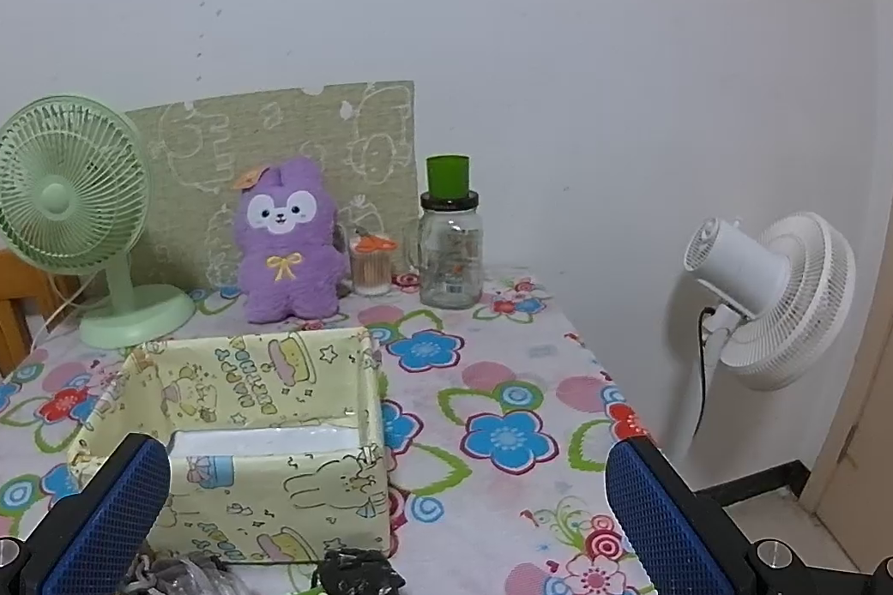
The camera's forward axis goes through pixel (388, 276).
x, y, z in cm of the purple plush toy relative to the camera (x right, y down, z forward)? -> (-11.4, -2.5, 63.9)
Compute the position of the white floor fan relative to the camera in cm. Axis convention: x right, y down, z forward. -> (57.3, -0.2, 60.6)
